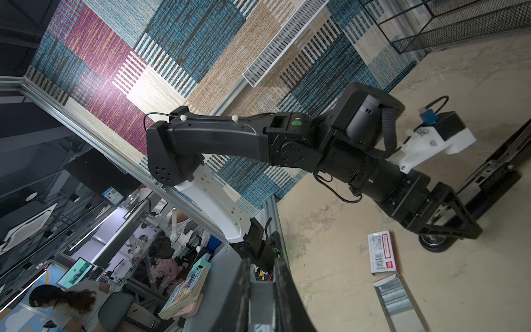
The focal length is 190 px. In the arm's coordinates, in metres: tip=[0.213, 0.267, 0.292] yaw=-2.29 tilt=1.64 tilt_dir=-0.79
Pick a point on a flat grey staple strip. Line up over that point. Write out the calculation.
Flat grey staple strip: at (262, 305)
Where the gripper would land: below the picture
Offset right in the picture ≈ -0.001 m
Offset up in the picture ≈ -0.014 m, after correcting for the viewing angle (in raw pixels, the point is above the landing spot)
Picture right, in the arm's axes = (cos(yaw), sin(yaw)) = (cos(-2.29), sin(-2.29)) = (-0.659, -0.752)
Picture up, in the arm's axes = (-sin(yaw), cos(yaw)) = (0.752, -0.659)
Move = offset right * picture right + offset up * picture up = -0.001 * (-0.659, -0.752) + (-0.014) * (0.752, -0.659) = (-0.010, 0.010) m
Goal = tip + move = (0.213, 0.267) + (-0.010, 0.010) = (0.203, 0.277) m
Length of the move = sqrt((-0.010)^2 + 0.010^2) = 0.014 m
Lined up already (within 0.02 m)? 0.014 < 0.02, so yes
